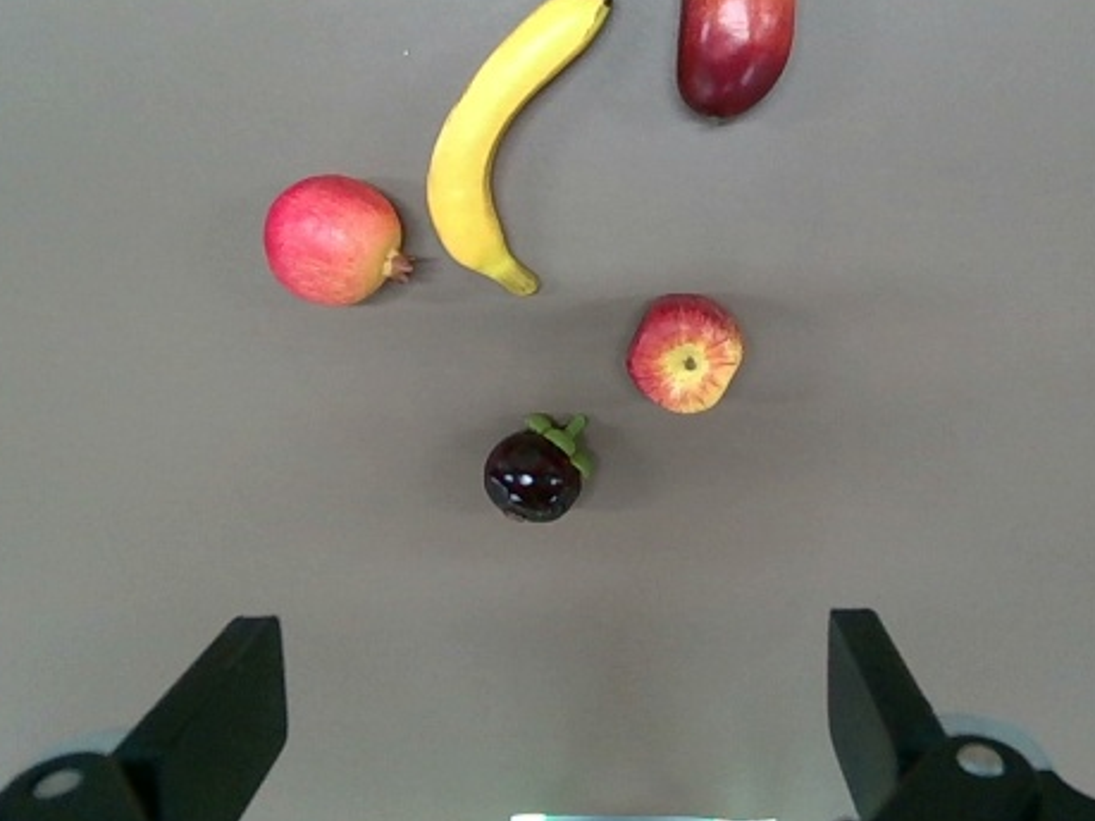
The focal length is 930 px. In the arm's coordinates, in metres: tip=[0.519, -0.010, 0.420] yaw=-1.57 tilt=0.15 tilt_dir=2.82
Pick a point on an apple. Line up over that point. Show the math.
Apple: at (685, 352)
Where the gripper would land: (635, 229)
Gap right in the picture: about 0.030 m
Gap up in the picture: about -0.062 m
Picture right, in the arm's axes = (cos(yaw), sin(yaw)) = (cos(-1.57), sin(-1.57)) = (0.001, -1.000)
Picture up, in the arm's axes = (-sin(yaw), cos(yaw)) = (1.000, 0.001)
Move = gap right * picture right + gap up * picture up = 0.030 * (0.001, -1.000) + (-0.062) * (1.000, 0.001) = (-0.062, -0.030) m
New position = tip + move = (0.519, -0.010) + (-0.062, -0.030) = (0.457, -0.040) m
Length of the move = sqrt((-0.062)^2 + (-0.030)^2) = 0.069 m
Lined up before the move (within 0.02 m)? 0.069 >= 0.02, so no
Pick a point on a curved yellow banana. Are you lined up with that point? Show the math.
Curved yellow banana: at (561, 25)
Where the gripper would land: (635, 229)
Gap right in the picture: about -0.039 m
Gap up in the picture: about 0.123 m
Picture right, in the arm's axes = (cos(yaw), sin(yaw)) = (cos(-1.57), sin(-1.57)) = (0.001, -1.000)
Picture up, in the arm's axes = (-sin(yaw), cos(yaw)) = (1.000, 0.001)
Move = gap right * picture right + gap up * picture up = -0.039 * (0.001, -1.000) + 0.123 * (1.000, 0.001) = (0.123, 0.039) m
New position = tip + move = (0.519, -0.010) + (0.123, 0.039) = (0.642, 0.029) m
Length of the move = sqrt(0.123^2 + 0.039^2) = 0.129 m
Lined up (within 0.02 m)? 0.129 >= 0.02, so no
